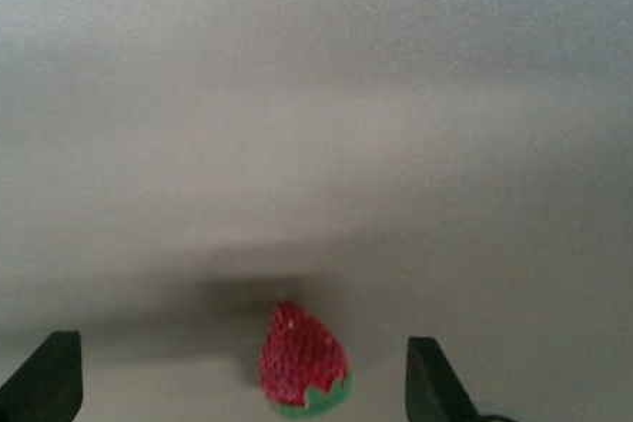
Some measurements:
Your fingertips get to the strawberry at (305,379) if you move the hand 2 centimeters to the right, 1 centimeter down and 0 centimeters forward.
